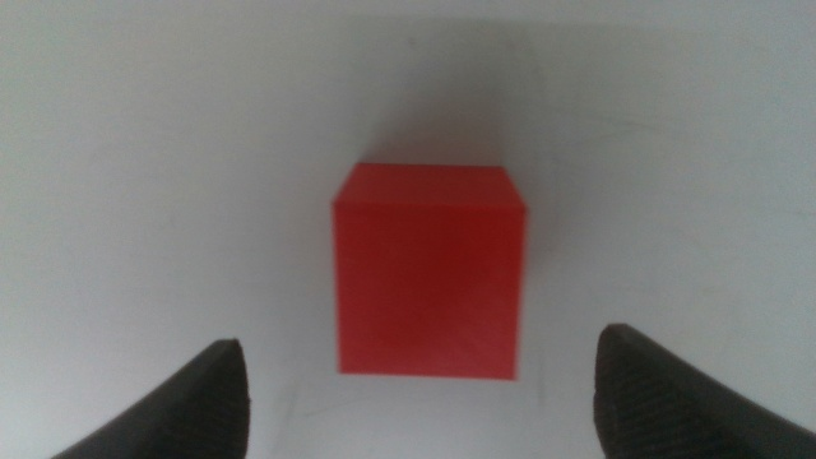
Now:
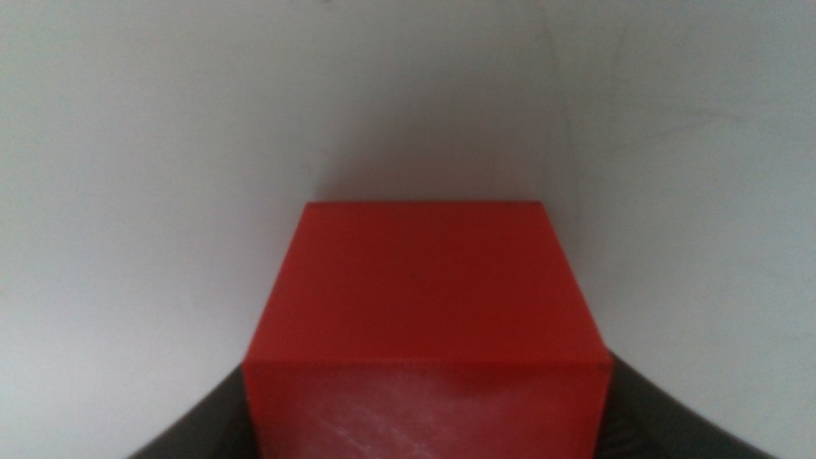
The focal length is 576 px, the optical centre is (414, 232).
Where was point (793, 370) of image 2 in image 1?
[723, 333]
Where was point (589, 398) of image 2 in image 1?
on the gripper
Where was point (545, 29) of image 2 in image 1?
[546, 77]
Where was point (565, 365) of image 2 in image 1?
on the gripper
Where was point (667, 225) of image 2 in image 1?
[626, 212]
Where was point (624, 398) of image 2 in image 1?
on the gripper
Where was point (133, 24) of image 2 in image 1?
[290, 60]
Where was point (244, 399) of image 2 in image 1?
on the gripper
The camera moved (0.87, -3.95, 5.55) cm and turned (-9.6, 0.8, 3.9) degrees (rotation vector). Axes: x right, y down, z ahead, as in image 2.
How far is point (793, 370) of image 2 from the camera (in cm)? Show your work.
Match in image 1: (723, 333)
Lens distortion: small
With the camera's turn undone = (723, 333) rotated by (9.6, -0.8, -3.9) degrees = (712, 215)
Shift in y = 215 - 370 = -155 px
Pixels from centre = 215 - 232 = -17 px
Depth = (focal length × move down - pixels from centre × move ahead) / shift = (576 × (-3.95) - (-17) × 5.55) / (-155) = (-2275.2 - (-94.35)) / (-155) = -2180.85 / (-155) = 14.1 cm
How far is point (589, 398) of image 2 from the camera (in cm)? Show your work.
Match in image 1: it moves with the camera, so can't triangulate
Depth by eye ≈ 8.1 cm
